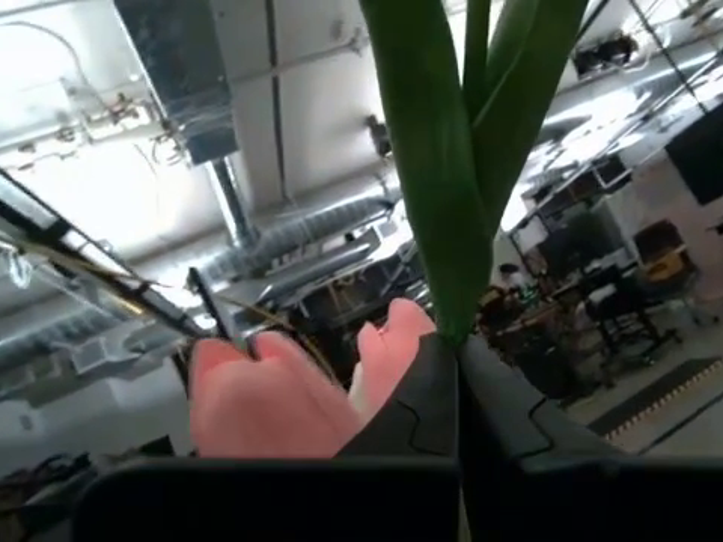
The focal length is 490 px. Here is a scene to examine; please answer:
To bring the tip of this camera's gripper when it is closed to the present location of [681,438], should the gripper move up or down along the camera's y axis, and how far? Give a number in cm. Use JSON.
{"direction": "down", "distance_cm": 89.0}

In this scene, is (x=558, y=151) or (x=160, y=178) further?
(x=558, y=151)

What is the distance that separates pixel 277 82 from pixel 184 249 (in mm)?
1931

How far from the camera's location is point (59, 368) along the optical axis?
488.0 centimetres

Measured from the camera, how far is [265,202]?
14.596 feet

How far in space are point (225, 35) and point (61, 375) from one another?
3801mm

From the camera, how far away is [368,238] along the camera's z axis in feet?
17.646

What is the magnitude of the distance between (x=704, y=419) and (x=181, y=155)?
11.121 feet

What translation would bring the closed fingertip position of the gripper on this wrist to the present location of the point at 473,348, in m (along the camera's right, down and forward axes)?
(0.001, -0.004, -0.012)

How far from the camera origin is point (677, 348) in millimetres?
3845

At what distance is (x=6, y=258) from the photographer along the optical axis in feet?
12.285

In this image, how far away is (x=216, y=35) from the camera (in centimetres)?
222.8

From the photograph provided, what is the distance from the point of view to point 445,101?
9.0cm

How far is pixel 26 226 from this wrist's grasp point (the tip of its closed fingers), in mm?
2422

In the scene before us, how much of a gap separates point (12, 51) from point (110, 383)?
11.453ft

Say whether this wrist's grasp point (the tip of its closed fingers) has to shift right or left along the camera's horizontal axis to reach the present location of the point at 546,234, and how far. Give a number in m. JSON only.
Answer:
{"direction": "right", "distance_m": 1.797}

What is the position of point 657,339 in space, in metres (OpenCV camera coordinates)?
(2.687, 0.624, 4.181)

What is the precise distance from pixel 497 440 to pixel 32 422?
5616 mm

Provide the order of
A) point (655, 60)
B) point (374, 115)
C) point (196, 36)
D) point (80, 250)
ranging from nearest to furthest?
point (196, 36) < point (80, 250) < point (374, 115) < point (655, 60)

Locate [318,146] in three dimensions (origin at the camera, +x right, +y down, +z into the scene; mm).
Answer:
(-339, -1012, 4044)

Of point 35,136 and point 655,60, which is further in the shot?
point 655,60

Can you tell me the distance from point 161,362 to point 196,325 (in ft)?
2.948

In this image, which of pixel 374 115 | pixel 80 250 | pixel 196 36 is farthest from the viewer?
pixel 374 115

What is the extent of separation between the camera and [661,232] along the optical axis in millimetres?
4237

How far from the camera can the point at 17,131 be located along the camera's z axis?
2.619 meters

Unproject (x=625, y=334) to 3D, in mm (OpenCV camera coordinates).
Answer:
(2414, 586, 4238)

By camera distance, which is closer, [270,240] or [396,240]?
[270,240]
